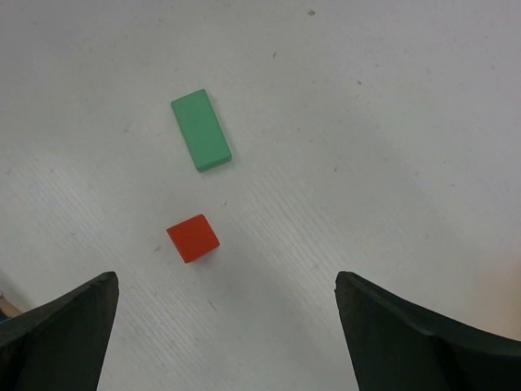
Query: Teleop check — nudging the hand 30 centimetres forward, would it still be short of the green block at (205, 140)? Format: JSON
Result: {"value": false}
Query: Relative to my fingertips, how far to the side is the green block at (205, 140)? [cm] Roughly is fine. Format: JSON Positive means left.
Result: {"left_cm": 2}
